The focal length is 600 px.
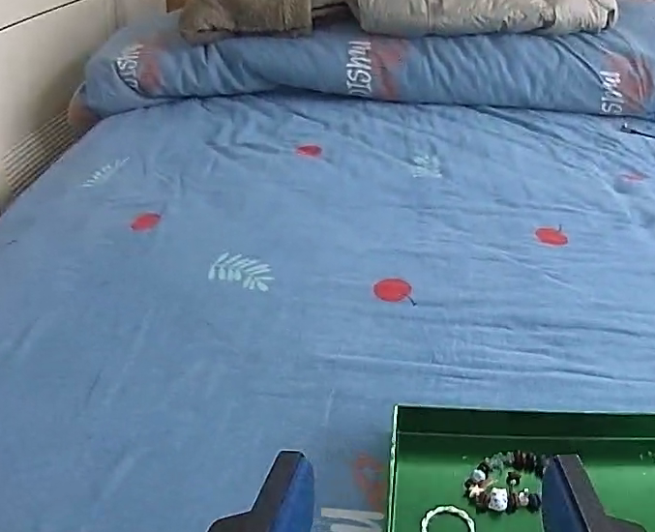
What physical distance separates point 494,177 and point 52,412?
2.345ft

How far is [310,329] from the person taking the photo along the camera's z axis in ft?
2.001

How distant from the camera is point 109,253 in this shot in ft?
2.511

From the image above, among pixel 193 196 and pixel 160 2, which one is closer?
pixel 193 196

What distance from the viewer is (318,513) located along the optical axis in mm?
424

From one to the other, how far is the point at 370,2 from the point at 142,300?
0.804 meters

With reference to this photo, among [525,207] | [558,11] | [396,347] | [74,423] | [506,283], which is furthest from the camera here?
[558,11]

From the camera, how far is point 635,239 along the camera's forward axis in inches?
29.82

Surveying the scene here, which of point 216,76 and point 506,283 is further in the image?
point 216,76

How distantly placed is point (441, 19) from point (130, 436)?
0.998 metres

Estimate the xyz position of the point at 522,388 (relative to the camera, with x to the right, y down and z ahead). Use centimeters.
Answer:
(18.1, 11.4, 52.7)

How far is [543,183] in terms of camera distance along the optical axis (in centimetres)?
89.7

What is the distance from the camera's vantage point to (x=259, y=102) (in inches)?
48.64

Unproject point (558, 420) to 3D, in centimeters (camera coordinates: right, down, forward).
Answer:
(19.0, 12.8, 45.6)

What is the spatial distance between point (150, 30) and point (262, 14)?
1.038 ft

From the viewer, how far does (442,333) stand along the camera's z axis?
598 mm

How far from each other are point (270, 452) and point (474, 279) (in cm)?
32.9

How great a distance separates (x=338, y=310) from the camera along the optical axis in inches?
25.05

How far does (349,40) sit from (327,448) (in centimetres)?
95.7

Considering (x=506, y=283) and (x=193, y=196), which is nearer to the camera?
(x=506, y=283)

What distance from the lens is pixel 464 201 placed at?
0.846 metres

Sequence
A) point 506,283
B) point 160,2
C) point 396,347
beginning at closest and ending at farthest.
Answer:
1. point 396,347
2. point 506,283
3. point 160,2

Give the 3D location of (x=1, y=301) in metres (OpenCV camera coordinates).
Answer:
(-0.430, 0.037, 0.696)
